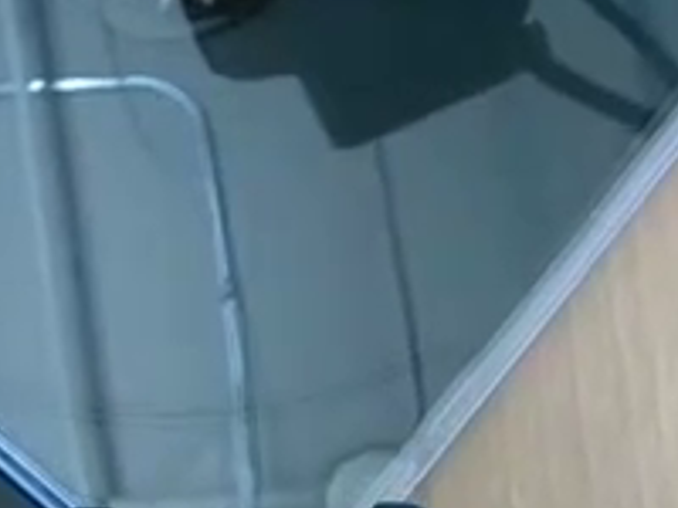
1. camera to point [283, 435] distance pls
Use mm.
118 millimetres
2. Estimate the distance from the camera to point [137, 187]. Use mm.
127 millimetres
3. Range to point [127, 218] in mm?
126 millimetres
4. What's the depth of point [205, 38] in this frame in mm?
134 millimetres
5. depth of point [649, 425]
Use mm.
123 millimetres
6. Estimate depth: point [428, 218]. Use mm.
128 millimetres
